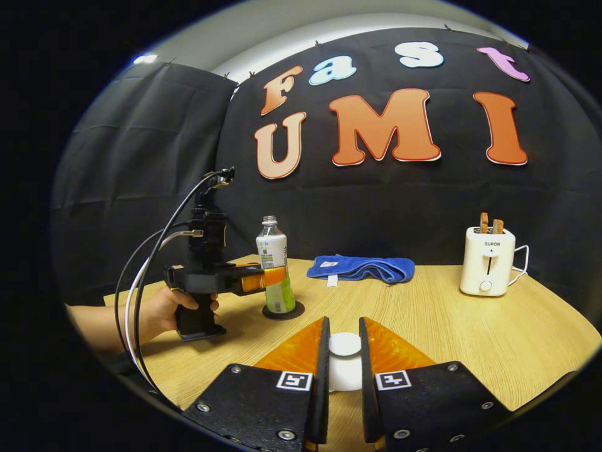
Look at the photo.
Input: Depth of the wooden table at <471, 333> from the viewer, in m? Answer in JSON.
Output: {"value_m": 0.176}
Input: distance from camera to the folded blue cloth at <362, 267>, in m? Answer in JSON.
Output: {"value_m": 0.521}
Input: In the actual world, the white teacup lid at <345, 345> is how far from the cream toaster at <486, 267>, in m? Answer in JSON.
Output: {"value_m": 0.351}
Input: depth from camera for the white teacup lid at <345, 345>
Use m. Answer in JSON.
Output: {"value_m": 0.104}
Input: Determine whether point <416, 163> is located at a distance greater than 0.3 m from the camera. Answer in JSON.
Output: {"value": true}
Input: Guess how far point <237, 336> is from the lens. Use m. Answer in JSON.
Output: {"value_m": 0.299}
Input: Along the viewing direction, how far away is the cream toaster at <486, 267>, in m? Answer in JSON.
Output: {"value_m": 0.249}
